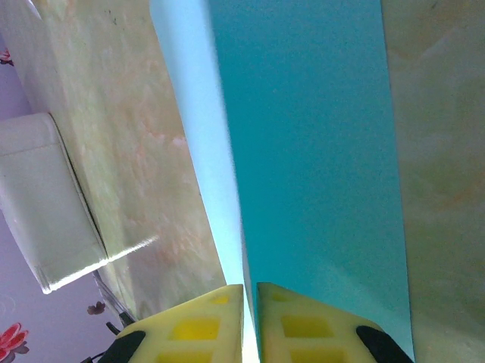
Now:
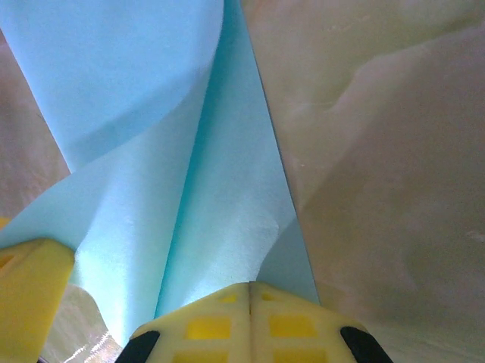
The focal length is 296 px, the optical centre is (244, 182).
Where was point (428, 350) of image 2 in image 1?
out of view
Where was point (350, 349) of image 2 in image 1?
on the gripper
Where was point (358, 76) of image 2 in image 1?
out of view
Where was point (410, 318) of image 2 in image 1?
out of view
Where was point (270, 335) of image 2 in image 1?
on the gripper
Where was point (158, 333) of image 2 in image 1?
on the gripper
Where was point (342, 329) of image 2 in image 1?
on the gripper
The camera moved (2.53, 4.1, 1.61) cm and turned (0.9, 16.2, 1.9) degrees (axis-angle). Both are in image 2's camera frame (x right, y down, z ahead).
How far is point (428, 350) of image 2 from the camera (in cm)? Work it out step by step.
Match in image 1: out of view, so can't triangulate
Depth by eye: about 6.9 cm
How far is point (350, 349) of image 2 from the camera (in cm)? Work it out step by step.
Match in image 1: it moves with the camera, so can't triangulate
Depth by eye: about 5.6 cm
